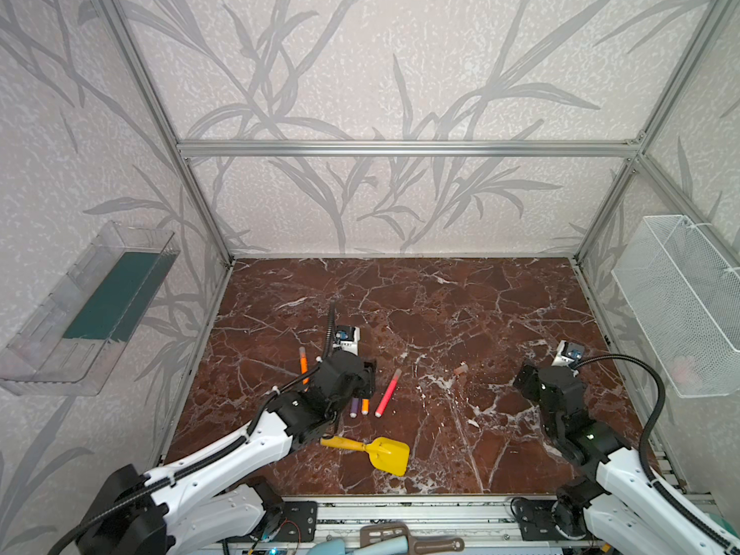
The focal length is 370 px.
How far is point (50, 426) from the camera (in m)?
0.634
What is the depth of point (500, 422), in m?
0.894
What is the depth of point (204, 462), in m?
0.468
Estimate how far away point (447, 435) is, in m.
0.869
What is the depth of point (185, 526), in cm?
49.5
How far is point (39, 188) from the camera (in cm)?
60.9
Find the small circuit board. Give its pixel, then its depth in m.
(271, 553), 0.720 m
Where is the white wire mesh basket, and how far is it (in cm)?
(712, 331), 63.4 cm
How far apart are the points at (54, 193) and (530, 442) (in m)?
1.060
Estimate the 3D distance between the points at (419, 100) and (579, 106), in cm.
39.2
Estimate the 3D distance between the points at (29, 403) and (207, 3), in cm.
79.9
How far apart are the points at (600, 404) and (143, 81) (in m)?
1.297
